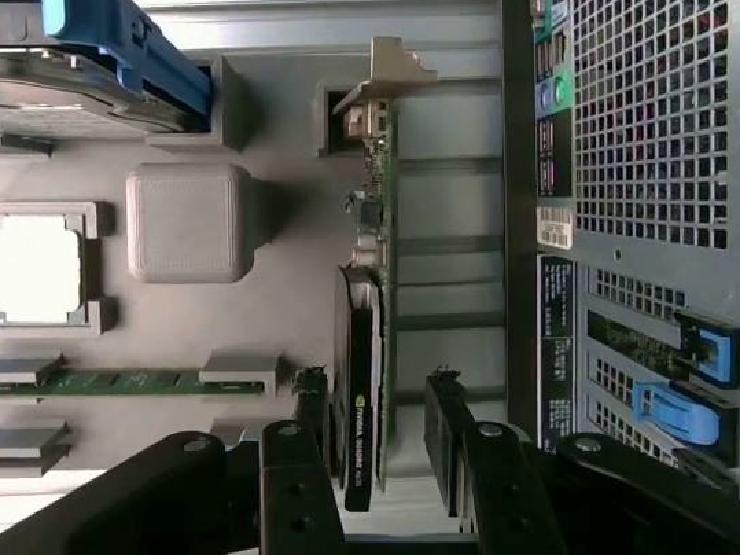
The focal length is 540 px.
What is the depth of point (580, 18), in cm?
20.8
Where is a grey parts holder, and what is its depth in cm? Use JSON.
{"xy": [194, 214], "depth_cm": 12.8}
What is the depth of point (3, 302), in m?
0.253
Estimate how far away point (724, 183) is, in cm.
13.7
